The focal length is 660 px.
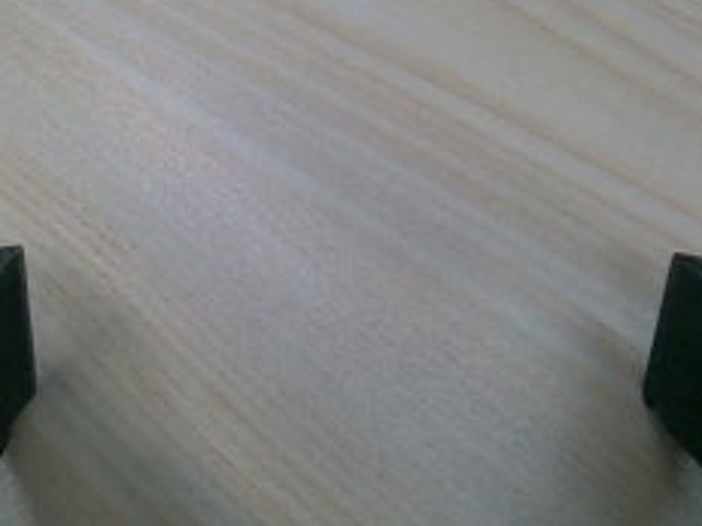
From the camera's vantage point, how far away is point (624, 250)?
0.382 ft

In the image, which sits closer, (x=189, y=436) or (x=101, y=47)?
(x=189, y=436)

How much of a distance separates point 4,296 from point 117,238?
0.116 ft

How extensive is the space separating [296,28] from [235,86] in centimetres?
1.9

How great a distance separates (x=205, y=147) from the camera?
0.383 ft

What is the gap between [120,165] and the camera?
11.3 cm

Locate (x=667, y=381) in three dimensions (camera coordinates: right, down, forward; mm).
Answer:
(41, 15, 93)

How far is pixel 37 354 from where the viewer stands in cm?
9.9

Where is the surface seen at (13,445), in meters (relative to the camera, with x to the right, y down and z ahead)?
(-0.050, 0.027, 0.093)

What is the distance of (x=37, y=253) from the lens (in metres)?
0.105

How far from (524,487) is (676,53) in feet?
0.299

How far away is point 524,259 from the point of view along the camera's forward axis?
114 millimetres

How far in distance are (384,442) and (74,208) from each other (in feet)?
0.210

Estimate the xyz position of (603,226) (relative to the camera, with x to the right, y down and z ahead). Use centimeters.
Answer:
(4.2, -0.6, 11.8)

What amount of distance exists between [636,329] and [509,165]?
0.112 feet

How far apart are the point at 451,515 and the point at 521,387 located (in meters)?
0.022

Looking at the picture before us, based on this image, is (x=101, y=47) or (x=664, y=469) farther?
(x=101, y=47)

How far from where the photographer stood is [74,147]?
11.4 centimetres

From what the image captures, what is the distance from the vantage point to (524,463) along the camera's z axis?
0.101 meters

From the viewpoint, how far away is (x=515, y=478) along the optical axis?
99 mm

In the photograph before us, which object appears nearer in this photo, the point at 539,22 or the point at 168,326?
the point at 168,326
